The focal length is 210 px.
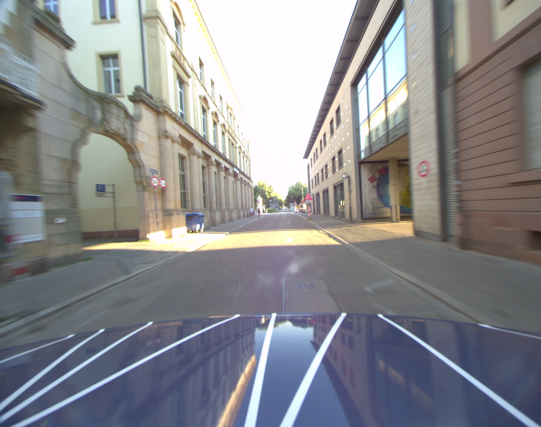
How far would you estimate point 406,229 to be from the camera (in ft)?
34.8

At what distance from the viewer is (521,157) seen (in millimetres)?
4067

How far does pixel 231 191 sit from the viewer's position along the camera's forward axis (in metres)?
25.0

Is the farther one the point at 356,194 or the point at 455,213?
the point at 356,194

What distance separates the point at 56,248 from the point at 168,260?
9.90 ft

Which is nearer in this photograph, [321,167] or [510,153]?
[510,153]

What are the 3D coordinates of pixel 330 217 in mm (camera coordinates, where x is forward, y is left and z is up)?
(22600, -6629, -464)

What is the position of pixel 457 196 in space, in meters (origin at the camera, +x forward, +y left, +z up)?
(5.40, -5.00, 0.46)

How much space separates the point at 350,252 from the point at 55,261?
9.10 meters

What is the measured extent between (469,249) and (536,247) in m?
1.34

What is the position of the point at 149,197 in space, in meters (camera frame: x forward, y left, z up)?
(10.70, 6.18, 0.85)

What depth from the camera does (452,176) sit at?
19.9 ft

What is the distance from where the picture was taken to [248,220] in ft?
87.1

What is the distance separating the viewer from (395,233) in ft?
31.3

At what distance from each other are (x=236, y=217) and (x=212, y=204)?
942cm

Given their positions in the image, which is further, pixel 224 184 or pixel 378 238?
pixel 224 184

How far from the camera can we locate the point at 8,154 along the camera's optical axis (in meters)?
4.92

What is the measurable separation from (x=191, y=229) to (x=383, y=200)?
12874mm

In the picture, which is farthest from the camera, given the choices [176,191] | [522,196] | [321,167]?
[321,167]

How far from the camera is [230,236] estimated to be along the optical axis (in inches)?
525

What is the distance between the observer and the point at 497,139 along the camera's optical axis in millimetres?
4469

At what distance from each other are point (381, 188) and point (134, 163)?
14448 mm

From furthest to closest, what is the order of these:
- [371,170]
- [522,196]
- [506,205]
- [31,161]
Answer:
[371,170], [31,161], [506,205], [522,196]
